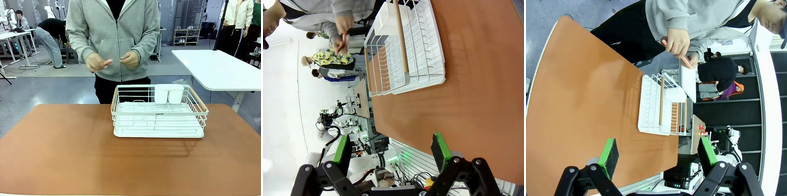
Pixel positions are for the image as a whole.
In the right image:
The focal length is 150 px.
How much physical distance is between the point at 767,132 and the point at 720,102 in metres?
1.974

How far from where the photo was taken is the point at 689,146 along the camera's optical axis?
2.707 metres

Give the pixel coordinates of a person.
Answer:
(709, 20)

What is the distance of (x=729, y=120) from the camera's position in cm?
458.2

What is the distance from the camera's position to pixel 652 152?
0.844 metres

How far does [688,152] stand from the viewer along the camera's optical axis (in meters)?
2.679

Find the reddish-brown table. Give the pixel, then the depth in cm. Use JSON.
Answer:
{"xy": [587, 90], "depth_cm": 47.6}

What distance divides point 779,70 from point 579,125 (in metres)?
5.859

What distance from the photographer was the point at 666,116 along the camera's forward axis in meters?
1.044

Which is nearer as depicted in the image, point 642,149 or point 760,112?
point 642,149

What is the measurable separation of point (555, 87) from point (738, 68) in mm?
2658

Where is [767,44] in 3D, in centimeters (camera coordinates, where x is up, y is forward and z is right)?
(201.6, 401.6, 403.0)

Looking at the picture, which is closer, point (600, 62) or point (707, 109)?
point (600, 62)

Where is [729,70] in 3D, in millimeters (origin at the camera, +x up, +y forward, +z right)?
(496, 2258, 1232)

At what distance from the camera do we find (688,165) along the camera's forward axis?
79.12 inches

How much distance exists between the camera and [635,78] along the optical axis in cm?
75.2

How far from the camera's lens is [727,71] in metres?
2.277

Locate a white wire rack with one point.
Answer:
(660,106)

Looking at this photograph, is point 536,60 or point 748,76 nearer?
point 536,60

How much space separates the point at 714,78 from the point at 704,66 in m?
0.293
